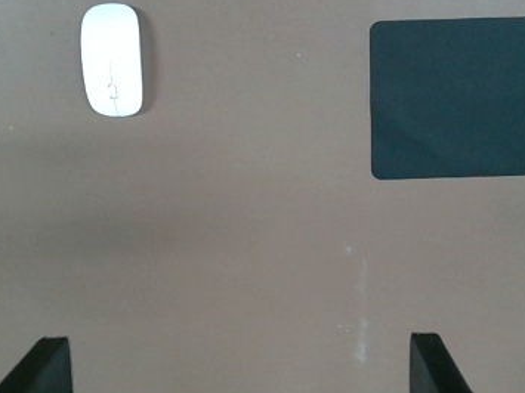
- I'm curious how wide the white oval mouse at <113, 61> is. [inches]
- Roughly 2.4 inches.
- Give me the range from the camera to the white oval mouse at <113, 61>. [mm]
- Around 577 millimeters.
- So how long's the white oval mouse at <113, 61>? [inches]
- About 4.5 inches.
